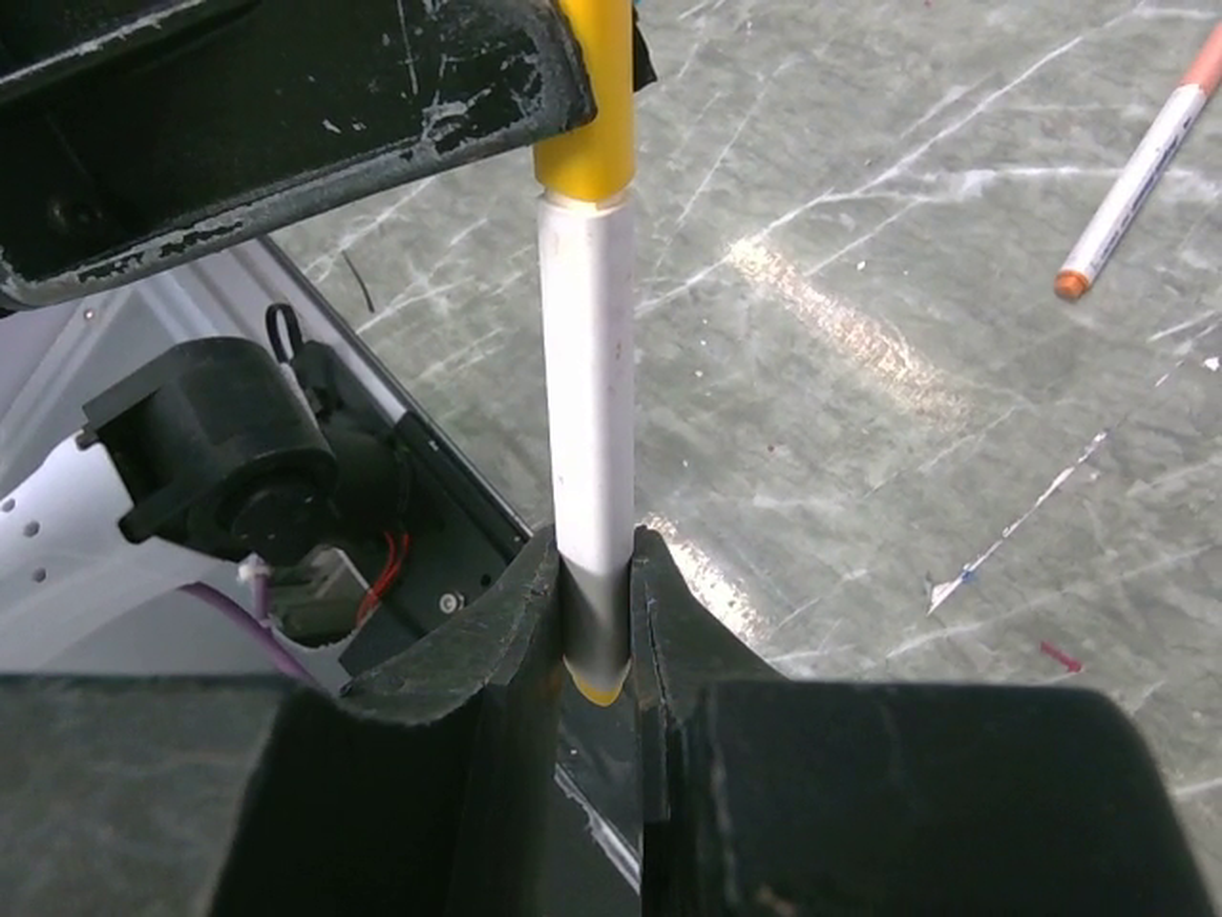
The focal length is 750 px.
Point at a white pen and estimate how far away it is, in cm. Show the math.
Location: (583, 383)
Opposite edges: (545, 352), (632, 352)
Apparent size = 632 - 545 = 87 px
Actual size ≈ 1.2 cm
Depth = focal length × actual size / apparent size = 750 × 1.2 / 87 = 10.3 cm
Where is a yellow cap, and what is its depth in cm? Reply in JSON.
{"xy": [608, 157], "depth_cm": 8.9}
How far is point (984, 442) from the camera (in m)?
0.319
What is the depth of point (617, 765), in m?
0.356
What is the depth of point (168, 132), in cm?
8.9
